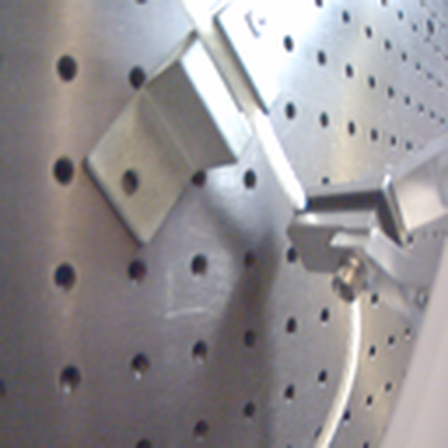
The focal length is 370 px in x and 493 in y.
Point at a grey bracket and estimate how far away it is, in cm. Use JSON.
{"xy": [183, 120], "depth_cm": 11.8}
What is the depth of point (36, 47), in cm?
10.0
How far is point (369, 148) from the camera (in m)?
0.207
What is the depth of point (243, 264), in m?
0.151
